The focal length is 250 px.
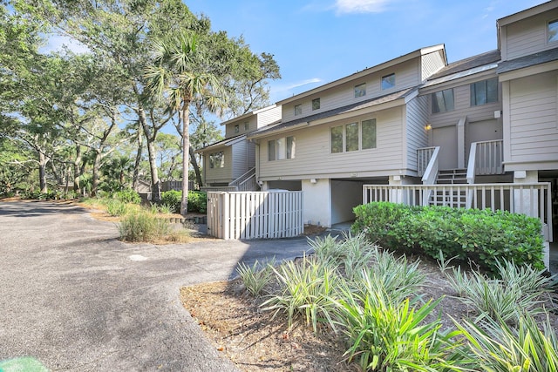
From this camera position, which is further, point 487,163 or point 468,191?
point 487,163

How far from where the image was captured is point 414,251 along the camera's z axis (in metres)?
4.83

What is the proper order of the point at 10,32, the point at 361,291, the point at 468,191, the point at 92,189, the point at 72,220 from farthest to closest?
the point at 92,189 > the point at 10,32 > the point at 72,220 > the point at 468,191 > the point at 361,291

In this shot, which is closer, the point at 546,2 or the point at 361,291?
the point at 361,291

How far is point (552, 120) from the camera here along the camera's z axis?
22.6ft

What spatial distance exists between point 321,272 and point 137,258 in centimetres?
407

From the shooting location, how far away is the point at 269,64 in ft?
71.4

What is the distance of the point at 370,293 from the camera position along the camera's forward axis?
2.35m

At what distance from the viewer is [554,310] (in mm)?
3293

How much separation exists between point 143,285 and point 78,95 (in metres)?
16.5

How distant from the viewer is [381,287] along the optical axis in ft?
8.66

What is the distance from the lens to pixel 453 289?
11.4 feet

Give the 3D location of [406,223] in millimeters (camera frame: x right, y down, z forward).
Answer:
(2405, 706, 4684)

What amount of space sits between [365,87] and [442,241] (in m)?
9.73

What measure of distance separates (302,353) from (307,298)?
1.88ft

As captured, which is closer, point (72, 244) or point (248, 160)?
point (72, 244)

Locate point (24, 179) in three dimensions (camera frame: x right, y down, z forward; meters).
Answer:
(-33.52, -0.81, 32.81)

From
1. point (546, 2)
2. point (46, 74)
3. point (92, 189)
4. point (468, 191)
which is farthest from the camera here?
point (92, 189)

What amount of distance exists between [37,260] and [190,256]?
9.42 feet

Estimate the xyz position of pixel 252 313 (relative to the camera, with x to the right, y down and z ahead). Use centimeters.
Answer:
(-31, 149, 290)

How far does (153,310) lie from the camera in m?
3.03

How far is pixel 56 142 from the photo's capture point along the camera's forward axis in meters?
26.5

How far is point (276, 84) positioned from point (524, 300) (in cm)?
2361
